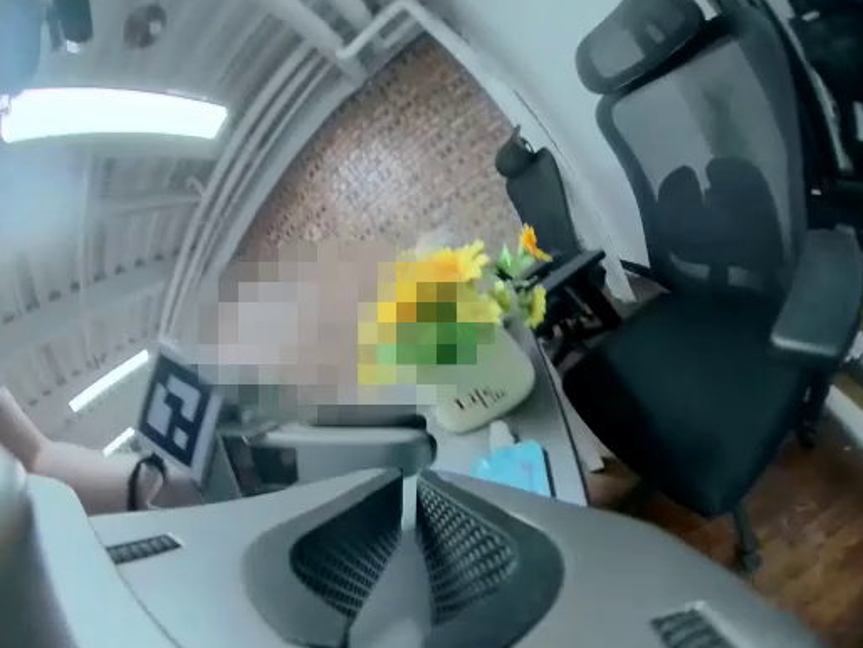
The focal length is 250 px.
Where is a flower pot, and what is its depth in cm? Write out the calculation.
Position in the image: (481, 391)
Edges: (443, 427), (522, 351)
Apparent size = sqrt((522 - 443)**2 + (427 - 351)**2) = 110 px
Real size ~ 11.6 cm
Distance from the camera = focal length * real size / apparent size = 250 * 11.6 / 110 = 26.4 cm
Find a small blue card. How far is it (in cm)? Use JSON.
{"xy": [519, 465], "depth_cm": 18.3}
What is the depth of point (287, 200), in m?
1.93
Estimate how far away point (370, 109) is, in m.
1.49
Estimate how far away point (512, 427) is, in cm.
23.2
